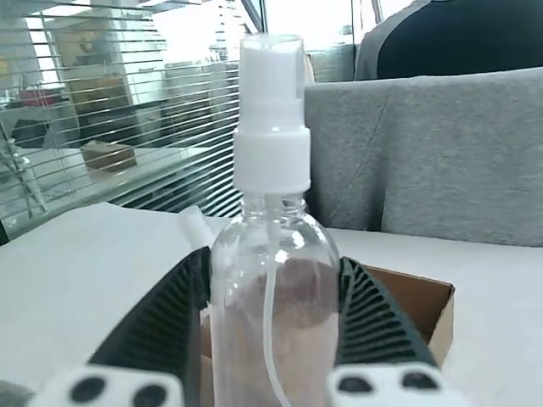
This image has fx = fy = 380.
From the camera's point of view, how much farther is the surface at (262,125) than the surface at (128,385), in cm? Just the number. 3.3
